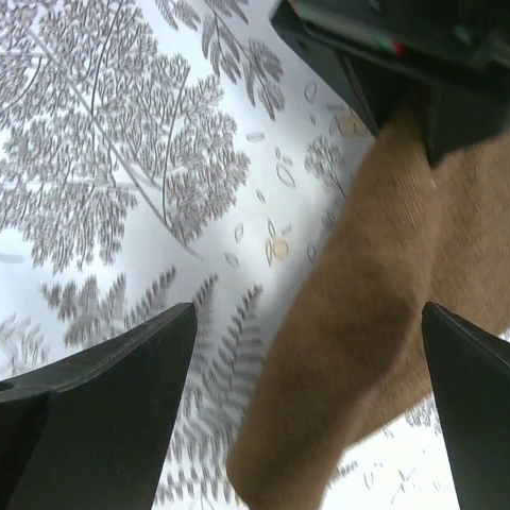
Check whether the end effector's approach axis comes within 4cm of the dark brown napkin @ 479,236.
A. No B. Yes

A

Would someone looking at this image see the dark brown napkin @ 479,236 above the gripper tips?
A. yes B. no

A

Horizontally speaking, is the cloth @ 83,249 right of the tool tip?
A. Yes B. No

B

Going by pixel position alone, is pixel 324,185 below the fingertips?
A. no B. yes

A

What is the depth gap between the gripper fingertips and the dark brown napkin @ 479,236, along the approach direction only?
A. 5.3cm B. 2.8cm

A

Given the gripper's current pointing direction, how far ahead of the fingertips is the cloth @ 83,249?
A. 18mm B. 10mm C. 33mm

C

